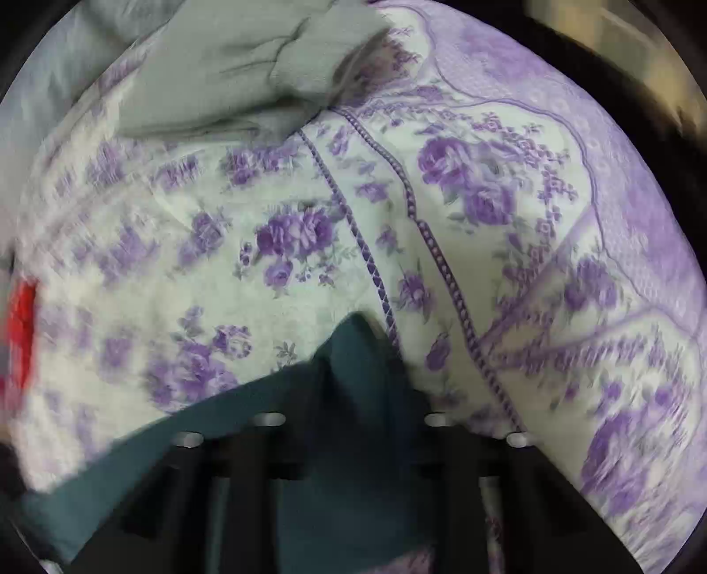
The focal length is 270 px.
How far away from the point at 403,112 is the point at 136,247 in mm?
213

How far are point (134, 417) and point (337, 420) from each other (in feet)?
0.412

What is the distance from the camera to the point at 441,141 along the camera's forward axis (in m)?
0.131

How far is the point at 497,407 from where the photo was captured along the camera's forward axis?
8.7cm

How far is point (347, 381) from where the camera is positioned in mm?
101

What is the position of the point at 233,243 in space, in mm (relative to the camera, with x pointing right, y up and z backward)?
(-64, 30, -133)

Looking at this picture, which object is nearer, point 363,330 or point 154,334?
point 363,330

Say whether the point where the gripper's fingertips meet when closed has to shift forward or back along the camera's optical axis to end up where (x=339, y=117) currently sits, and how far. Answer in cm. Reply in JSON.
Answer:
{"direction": "forward", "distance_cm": 2.6}

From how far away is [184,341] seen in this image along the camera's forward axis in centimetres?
11.9

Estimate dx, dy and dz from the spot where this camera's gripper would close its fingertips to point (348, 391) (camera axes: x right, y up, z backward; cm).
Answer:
(-0.4, 0.2, 3.0)

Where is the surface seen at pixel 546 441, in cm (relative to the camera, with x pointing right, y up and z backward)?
(7.6, -5.6, -7.7)

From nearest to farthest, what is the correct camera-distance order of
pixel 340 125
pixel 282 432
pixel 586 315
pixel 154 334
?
pixel 282 432
pixel 586 315
pixel 154 334
pixel 340 125

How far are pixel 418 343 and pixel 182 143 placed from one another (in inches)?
9.74

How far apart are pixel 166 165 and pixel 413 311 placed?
230 millimetres

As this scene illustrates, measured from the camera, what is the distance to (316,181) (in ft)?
0.447

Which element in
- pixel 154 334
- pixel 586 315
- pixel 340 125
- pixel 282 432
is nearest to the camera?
pixel 282 432

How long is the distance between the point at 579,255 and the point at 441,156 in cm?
8.9

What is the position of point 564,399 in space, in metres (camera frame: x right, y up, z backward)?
(0.085, -0.040, -0.081)

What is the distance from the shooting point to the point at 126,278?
14.6 cm

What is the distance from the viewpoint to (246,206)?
0.140m

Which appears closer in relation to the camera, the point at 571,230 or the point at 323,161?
the point at 571,230

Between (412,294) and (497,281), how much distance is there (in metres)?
0.037

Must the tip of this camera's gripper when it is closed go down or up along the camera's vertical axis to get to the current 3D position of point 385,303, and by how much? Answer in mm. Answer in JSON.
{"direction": "up", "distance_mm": 35}

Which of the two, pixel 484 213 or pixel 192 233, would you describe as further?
pixel 192 233

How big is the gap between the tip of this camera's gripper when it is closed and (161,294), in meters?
0.124

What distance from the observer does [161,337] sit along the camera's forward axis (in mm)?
123

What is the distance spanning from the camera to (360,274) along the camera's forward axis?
0.114m
